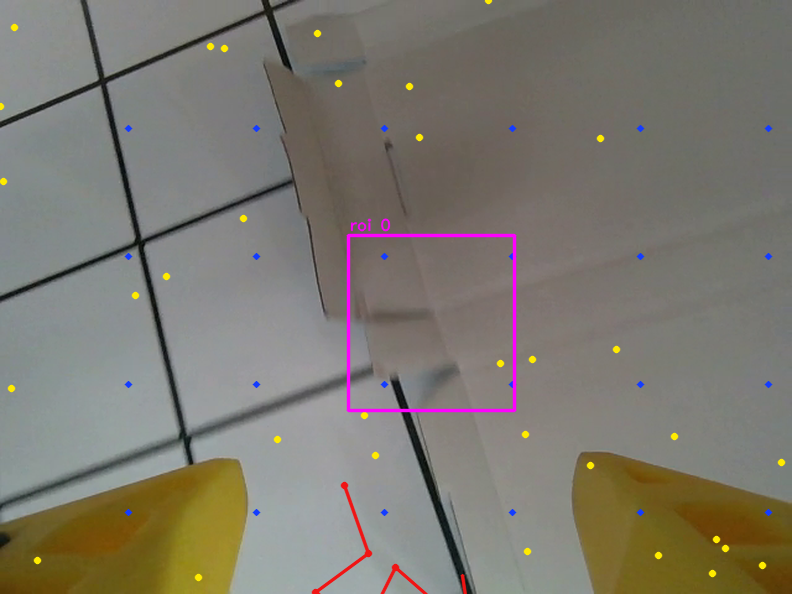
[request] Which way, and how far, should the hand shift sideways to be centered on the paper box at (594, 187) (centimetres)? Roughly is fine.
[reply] Close to 9 cm to the right.
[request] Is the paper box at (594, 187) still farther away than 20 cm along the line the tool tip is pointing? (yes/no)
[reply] No
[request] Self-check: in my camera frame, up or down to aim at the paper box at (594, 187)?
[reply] Up from the camera's view.
